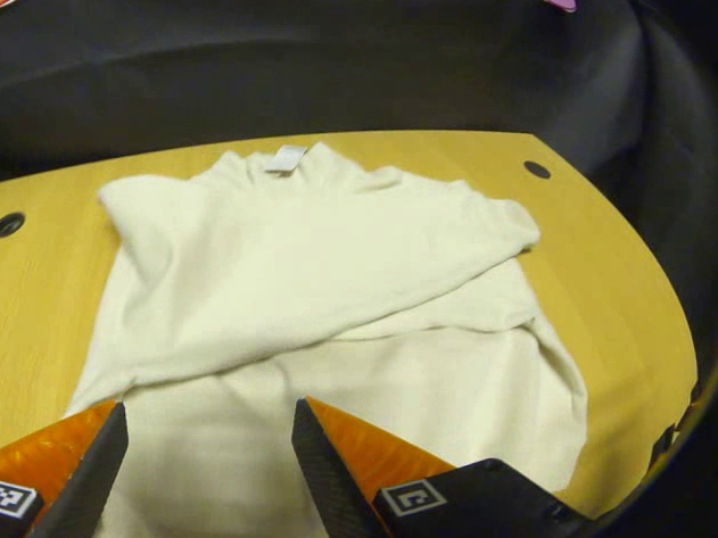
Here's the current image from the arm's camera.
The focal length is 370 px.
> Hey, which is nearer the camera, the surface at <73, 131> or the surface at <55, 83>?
the surface at <55, 83>
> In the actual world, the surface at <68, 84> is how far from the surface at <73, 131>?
2.8 inches
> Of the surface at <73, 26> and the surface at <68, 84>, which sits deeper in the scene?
the surface at <68, 84>
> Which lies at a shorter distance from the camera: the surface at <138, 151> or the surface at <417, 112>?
the surface at <138, 151>
